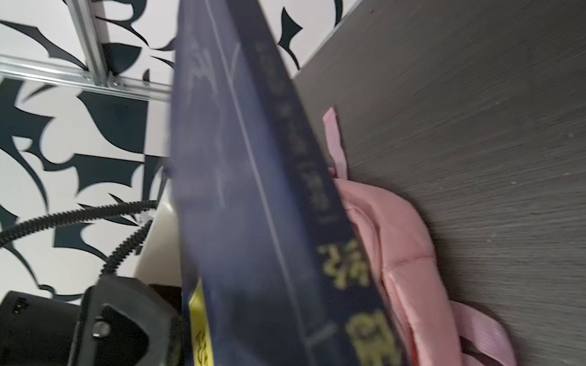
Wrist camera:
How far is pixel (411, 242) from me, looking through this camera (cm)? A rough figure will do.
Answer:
32
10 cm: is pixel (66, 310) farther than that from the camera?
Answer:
Yep.
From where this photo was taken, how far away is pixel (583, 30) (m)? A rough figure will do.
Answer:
0.25
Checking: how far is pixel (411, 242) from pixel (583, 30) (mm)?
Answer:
180
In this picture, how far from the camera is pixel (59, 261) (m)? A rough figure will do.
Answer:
0.65
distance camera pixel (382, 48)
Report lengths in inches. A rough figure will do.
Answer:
18
